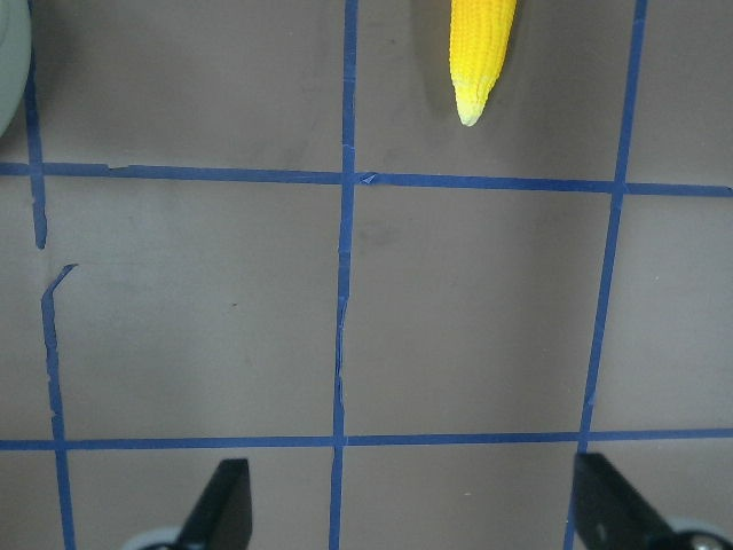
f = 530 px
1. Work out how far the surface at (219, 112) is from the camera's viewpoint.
16.5 inches
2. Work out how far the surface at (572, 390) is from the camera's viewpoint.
19.8 inches
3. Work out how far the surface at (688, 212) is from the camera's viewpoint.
18.7 inches
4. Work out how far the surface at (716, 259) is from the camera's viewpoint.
19.2 inches
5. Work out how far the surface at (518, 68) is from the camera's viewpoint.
17.0 inches
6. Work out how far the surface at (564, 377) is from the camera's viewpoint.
19.7 inches
